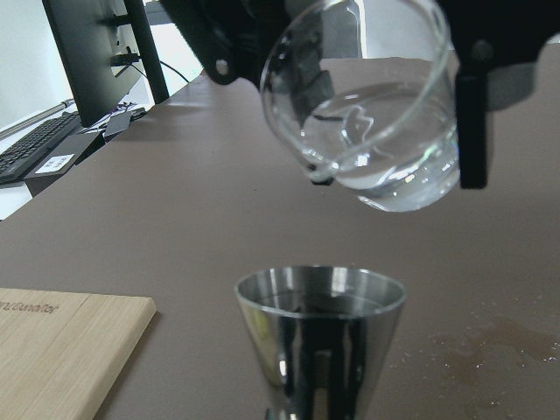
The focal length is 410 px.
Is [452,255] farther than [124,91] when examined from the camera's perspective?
No

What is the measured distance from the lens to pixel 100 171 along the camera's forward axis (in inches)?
26.67

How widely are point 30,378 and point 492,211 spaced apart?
0.466 meters

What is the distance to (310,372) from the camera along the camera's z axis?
0.334 ft

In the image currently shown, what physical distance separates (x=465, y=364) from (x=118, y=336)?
269 millimetres

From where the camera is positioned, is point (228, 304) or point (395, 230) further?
point (395, 230)

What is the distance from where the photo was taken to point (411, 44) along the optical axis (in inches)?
4.07

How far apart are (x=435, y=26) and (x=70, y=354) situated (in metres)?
0.340

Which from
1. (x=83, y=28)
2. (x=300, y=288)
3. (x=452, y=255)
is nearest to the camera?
(x=300, y=288)

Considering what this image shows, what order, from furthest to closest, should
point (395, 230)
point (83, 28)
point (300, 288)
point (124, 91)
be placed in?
point (124, 91) → point (83, 28) → point (395, 230) → point (300, 288)

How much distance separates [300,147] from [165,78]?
101.9cm

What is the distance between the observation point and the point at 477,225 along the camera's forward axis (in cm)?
43.3

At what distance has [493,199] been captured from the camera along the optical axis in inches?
18.49

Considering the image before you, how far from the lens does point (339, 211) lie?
0.487 metres

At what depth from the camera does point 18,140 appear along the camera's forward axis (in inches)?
44.28

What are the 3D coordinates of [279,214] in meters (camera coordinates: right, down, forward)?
(-0.001, 0.003, 0.495)

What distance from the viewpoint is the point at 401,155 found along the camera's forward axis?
0.110 meters

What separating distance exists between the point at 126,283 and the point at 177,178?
236mm

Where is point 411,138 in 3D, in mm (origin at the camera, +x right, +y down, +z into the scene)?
(35, -20, 108)

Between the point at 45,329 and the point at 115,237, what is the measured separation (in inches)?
6.35

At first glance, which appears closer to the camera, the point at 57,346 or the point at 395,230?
the point at 57,346

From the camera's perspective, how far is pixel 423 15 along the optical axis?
0.099 m

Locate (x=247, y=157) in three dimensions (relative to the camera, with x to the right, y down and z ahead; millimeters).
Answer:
(-54, -89, 657)
